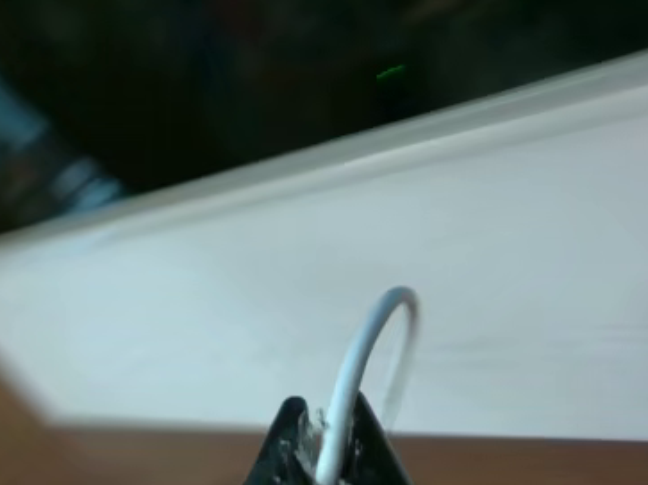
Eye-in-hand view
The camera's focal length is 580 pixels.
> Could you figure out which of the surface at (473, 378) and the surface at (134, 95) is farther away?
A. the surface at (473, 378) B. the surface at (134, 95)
B.
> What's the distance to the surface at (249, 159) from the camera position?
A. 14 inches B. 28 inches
B.
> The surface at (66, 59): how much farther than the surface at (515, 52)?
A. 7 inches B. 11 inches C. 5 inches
A.
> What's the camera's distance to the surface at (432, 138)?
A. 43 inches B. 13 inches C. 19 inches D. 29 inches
C.
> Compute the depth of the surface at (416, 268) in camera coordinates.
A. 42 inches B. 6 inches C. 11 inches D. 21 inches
D.
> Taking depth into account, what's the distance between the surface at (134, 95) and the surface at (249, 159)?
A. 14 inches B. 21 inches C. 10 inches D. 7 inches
D.
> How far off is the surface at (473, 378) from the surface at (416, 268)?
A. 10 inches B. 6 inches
B.
